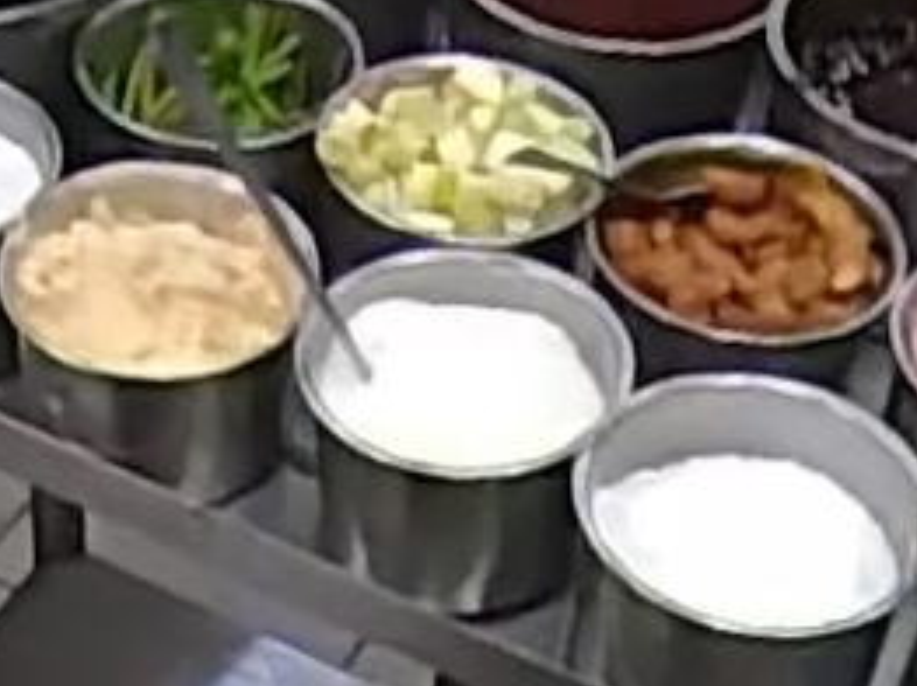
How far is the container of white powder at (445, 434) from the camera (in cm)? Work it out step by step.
Endpoints: (459, 248), (459, 619)
True size ≈ 14.3 cm
Apparent size = 619 - 248 = 371 px
Focal length ≈ 2250 px
Depth = focal length * true size / apparent size = 2250 * 14.3 / 371 = 86.7 cm
